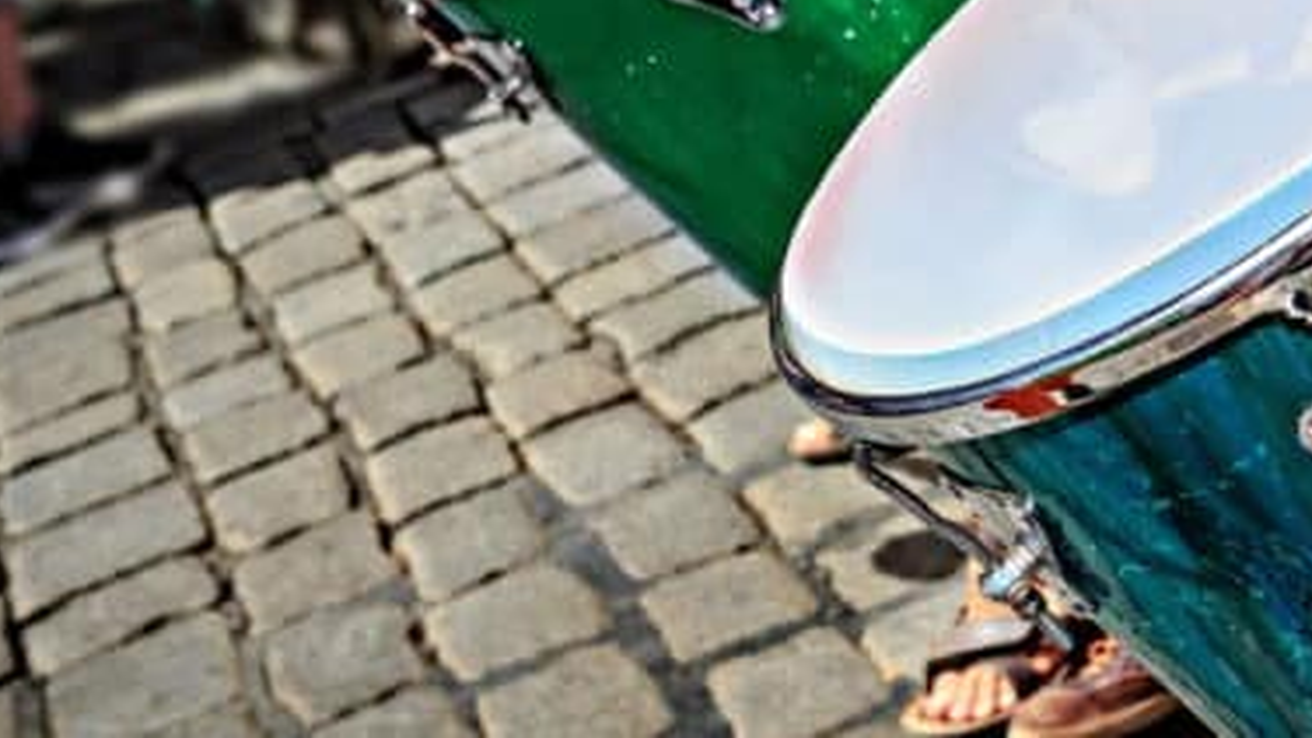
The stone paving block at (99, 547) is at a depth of 2.52 m.
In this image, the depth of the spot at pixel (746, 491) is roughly 2.35 m.
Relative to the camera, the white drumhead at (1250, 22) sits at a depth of 1.36 m.
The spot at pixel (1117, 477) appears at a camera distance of 1.28 m.
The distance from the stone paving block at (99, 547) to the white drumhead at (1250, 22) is 1.37 m.
